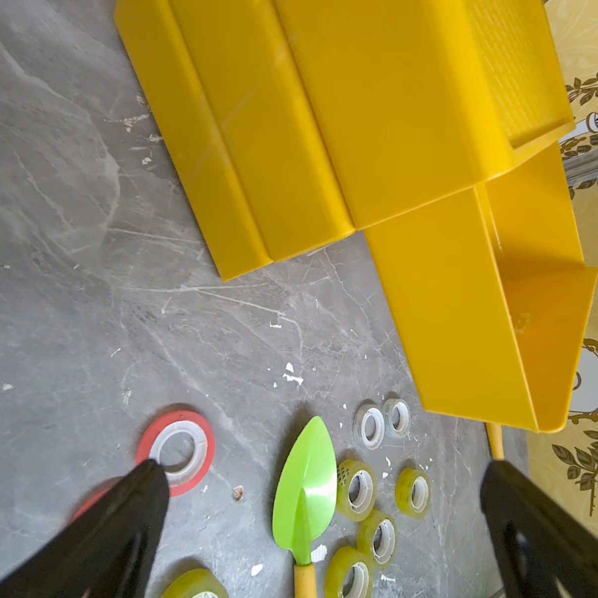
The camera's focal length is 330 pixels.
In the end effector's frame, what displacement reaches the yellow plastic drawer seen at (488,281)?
right: 2.7in / up: 1.1in / forward: 2.4in

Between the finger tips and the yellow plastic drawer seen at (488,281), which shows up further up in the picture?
the yellow plastic drawer seen at (488,281)

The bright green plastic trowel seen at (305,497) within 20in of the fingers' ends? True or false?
true

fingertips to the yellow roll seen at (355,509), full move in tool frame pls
right: 1.4in / down: 9.4in / forward: 5.5in

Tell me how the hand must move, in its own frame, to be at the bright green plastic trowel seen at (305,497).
left: 0.5in / down: 8.1in / forward: 5.1in

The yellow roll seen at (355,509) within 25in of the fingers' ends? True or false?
true

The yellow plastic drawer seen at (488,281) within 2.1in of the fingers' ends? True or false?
false

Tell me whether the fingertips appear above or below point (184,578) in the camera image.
above

